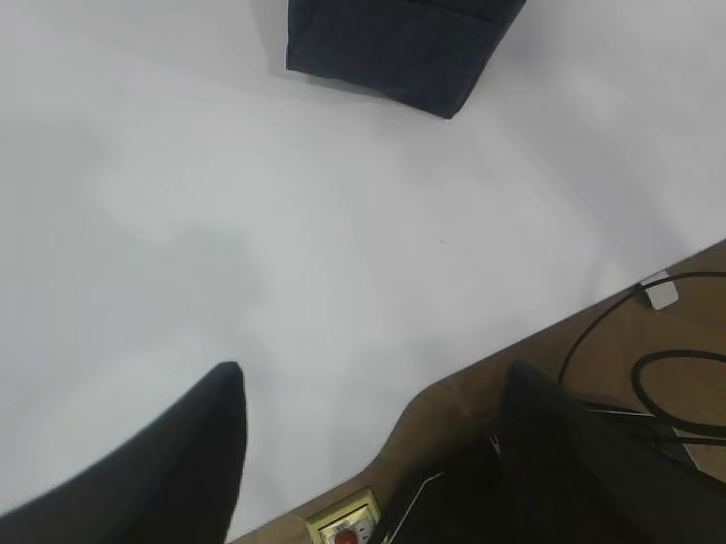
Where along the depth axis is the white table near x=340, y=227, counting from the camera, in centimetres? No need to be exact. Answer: The camera is 28 centimetres from the white table near x=340, y=227.
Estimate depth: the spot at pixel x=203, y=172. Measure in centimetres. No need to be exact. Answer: The depth is 28 centimetres.
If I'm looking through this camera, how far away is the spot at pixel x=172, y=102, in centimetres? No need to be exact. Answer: 30 centimetres.
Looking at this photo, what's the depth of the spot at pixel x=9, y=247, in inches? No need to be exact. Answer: 10 inches.
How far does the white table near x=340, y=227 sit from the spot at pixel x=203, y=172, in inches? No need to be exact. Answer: Looks like 3 inches.
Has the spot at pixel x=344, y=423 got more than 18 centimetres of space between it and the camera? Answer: Yep
